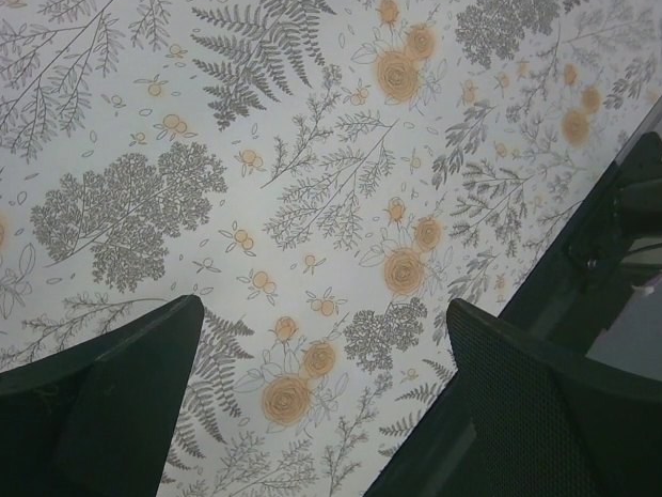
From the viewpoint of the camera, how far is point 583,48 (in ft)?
1.501

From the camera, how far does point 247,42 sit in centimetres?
32.0

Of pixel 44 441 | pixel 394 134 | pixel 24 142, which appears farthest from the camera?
pixel 394 134

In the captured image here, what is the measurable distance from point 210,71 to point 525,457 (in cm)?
31.2

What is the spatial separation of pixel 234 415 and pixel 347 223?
17.6 cm

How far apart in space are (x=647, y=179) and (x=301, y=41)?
40.7cm

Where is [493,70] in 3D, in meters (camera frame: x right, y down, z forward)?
(0.159, -0.174, 0.410)

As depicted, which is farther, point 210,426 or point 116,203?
point 210,426

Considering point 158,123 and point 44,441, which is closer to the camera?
point 44,441

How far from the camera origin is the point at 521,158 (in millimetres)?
423

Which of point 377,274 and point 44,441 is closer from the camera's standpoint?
point 44,441

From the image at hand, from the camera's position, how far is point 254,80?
0.322 m

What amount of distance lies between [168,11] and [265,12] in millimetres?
72

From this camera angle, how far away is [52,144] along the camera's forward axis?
272mm

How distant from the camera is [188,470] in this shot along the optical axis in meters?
0.304

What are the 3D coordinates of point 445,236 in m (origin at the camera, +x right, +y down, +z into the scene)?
(0.106, -0.011, 0.389)

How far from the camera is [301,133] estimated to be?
1.103ft

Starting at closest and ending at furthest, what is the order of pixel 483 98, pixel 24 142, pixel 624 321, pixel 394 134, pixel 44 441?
pixel 44 441
pixel 24 142
pixel 394 134
pixel 483 98
pixel 624 321

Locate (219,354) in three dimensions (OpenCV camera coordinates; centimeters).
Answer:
(-8.4, 7.9, 31.2)

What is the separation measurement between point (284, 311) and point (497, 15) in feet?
1.153

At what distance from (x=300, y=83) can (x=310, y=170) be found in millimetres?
69

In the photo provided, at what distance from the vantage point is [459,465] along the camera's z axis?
1.296 ft

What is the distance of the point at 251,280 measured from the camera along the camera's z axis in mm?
322
